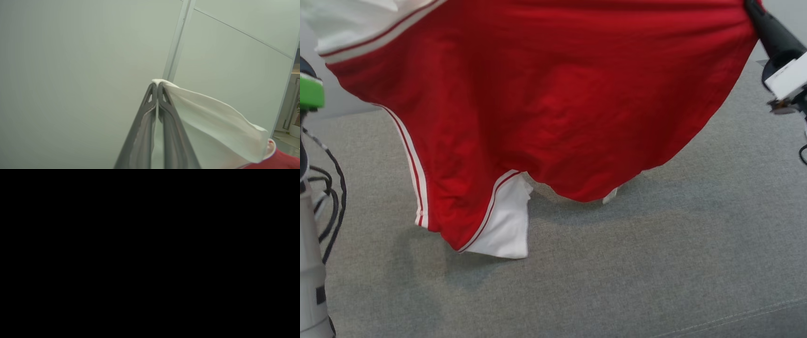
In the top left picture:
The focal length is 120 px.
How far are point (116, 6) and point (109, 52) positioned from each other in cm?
22.4

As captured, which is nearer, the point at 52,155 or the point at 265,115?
the point at 52,155

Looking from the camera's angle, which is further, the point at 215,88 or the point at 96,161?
the point at 215,88

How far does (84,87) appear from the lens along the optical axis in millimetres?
581

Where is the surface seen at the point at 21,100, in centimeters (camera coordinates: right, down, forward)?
(-57.4, 7.0, 52.6)

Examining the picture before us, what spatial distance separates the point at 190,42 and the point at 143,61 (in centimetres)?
29.3

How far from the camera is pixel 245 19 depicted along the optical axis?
0.698 meters

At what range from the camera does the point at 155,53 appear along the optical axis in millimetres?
639

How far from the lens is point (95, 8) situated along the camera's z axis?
0.541m

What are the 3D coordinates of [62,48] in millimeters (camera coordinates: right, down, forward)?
(-396, -161, 539)

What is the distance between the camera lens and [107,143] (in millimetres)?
638

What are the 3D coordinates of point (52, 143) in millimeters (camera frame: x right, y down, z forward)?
(-468, 283, 578)

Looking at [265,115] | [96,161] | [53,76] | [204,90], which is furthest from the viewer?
[265,115]

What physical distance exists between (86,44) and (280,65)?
1.317 meters

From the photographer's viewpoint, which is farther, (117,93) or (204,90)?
(204,90)

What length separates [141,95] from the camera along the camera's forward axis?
2.132 feet

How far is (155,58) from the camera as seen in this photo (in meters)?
0.643

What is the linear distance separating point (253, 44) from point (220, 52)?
275 mm

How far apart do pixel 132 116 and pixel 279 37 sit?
1101 mm

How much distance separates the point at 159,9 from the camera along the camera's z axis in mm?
607

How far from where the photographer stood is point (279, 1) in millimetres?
657

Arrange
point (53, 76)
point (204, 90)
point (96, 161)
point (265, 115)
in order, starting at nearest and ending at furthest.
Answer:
point (53, 76) < point (96, 161) < point (204, 90) < point (265, 115)

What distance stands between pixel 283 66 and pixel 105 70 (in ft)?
4.140
